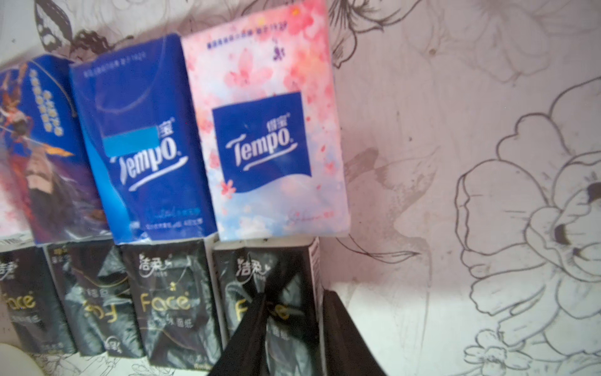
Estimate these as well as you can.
Could you check if the spot at (126,69) is closer to the camera than 4 cm?
[A] No
[B] Yes

A

Estimate the camera's range to the spot at (296,272).
[A] 12.2 cm
[B] 8.4 cm

B

Camera distance of the spot at (520,161)?
[A] 3.6 cm
[B] 13.1 cm
[C] 8.5 cm
[D] 5.5 cm

C

